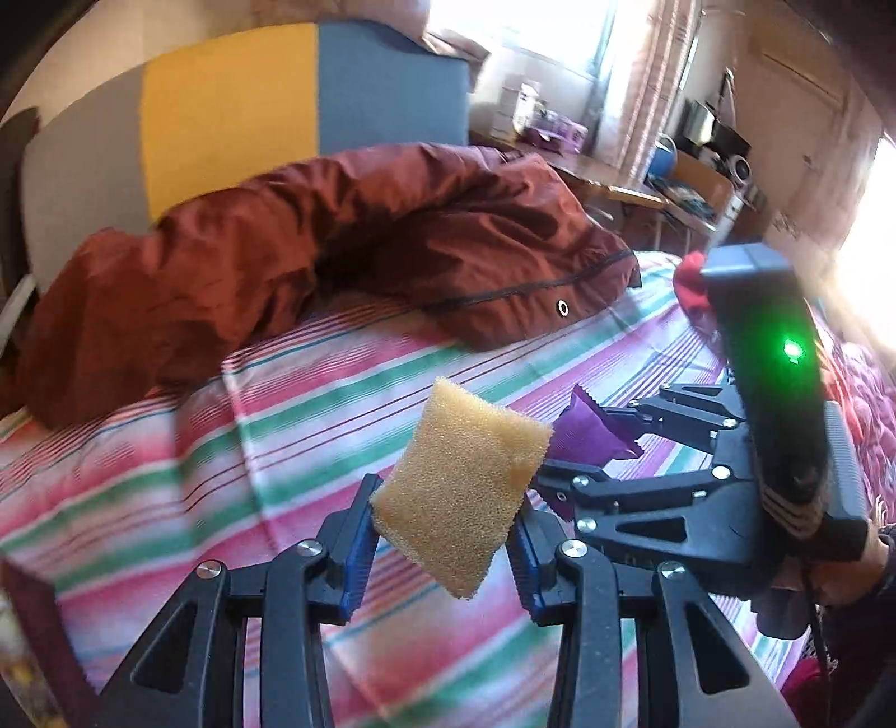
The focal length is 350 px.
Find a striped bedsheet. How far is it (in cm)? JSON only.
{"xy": [234, 494], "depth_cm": 16.0}
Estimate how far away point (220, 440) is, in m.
0.177
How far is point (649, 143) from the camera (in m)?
0.974
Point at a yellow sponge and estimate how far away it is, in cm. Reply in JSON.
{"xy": [446, 507], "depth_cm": 9.6}
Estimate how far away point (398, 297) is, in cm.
27.1
